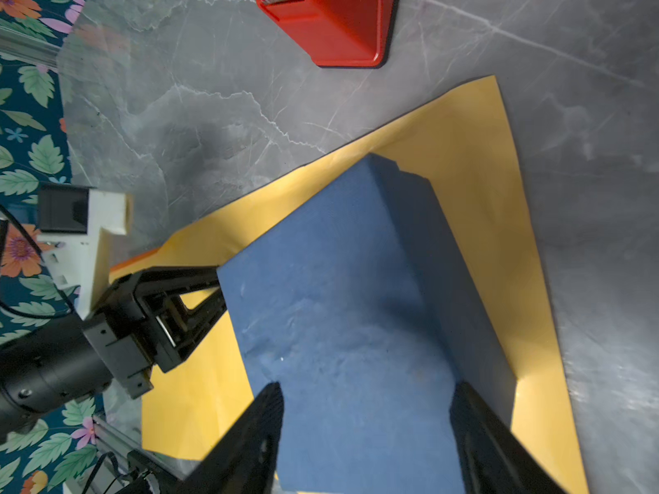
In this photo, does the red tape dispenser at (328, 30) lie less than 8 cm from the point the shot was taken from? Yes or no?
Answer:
no
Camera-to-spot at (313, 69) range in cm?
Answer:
21.7 cm
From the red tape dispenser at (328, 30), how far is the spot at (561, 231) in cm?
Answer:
16.2 cm
